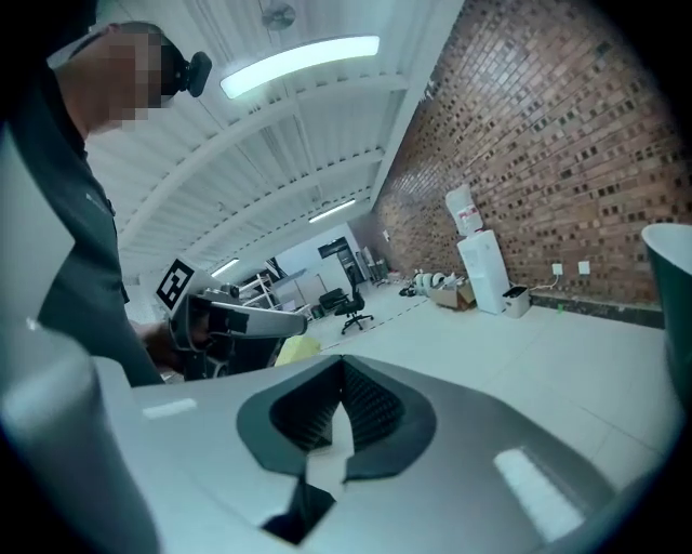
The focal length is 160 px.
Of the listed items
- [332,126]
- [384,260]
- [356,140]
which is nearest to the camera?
[332,126]

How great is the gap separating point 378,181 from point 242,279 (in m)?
5.71

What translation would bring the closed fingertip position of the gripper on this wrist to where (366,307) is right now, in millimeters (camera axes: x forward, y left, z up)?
(3793, -544, -761)

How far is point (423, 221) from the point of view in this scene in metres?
2.46

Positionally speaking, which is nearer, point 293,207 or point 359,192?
point 293,207

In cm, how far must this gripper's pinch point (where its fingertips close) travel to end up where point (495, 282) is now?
187.5

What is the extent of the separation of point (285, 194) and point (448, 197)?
2501 millimetres

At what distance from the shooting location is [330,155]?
91.70 inches

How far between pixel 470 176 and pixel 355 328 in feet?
9.23

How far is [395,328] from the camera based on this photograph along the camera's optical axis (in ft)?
7.40

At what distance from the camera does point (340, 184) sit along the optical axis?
132.05 inches

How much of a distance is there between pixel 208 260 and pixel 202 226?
1617 millimetres

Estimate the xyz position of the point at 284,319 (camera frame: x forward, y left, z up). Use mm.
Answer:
(154, 58, -45)

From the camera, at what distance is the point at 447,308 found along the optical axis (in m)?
2.01

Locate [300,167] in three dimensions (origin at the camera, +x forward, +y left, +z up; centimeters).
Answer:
(232.0, 70.4, 172.6)

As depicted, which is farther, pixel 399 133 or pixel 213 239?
pixel 213 239

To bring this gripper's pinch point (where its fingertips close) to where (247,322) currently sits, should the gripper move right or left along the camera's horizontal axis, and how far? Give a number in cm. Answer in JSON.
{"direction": "left", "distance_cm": 8.2}

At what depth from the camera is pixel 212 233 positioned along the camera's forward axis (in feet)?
8.63

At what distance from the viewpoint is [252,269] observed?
5271mm

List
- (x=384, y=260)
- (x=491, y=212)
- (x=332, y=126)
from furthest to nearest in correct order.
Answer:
(x=384, y=260)
(x=332, y=126)
(x=491, y=212)

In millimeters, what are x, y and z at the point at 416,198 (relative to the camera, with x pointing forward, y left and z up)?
(2334, -1156, 1200)

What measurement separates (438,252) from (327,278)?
3.75 metres

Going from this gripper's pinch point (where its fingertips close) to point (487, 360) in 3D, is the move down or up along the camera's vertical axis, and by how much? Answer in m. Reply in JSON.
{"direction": "down", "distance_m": 0.601}

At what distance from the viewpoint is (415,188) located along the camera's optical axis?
7.318ft

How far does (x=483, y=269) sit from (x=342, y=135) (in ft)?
8.27

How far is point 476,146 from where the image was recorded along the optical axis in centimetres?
100.5

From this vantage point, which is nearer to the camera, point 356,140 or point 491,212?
point 491,212
